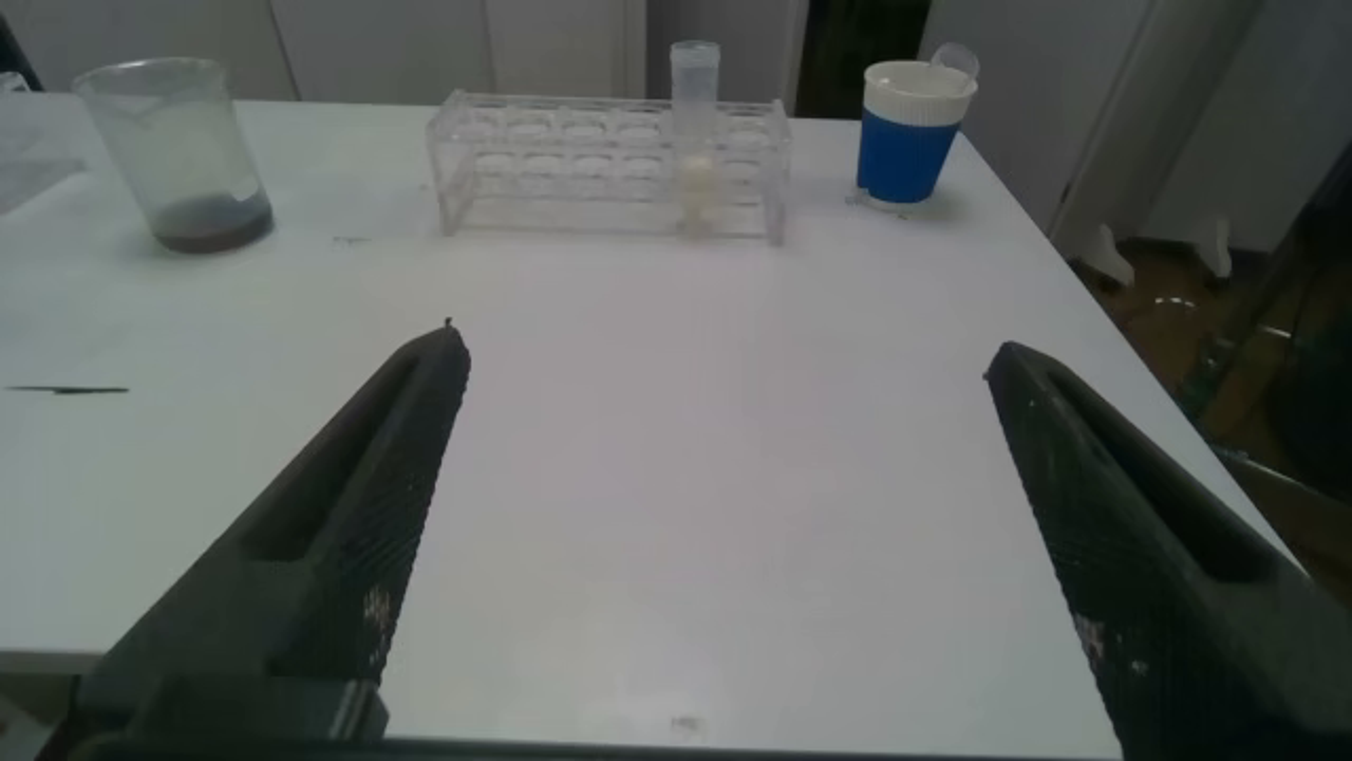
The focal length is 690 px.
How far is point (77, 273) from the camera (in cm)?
43.3
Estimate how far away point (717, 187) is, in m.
0.47
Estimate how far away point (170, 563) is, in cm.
27.8
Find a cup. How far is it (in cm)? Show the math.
Position in the image: (917, 91)
Opposite edges: (911, 204), (922, 62)
Size in pixels = sqrt((922 - 911)**2 + (204 - 62)**2) = 142 px
Physical size ~ 10.3 cm
Distance = focal length * physical size / size in pixels = 690 * 10.3 / 142 = 50.0 cm
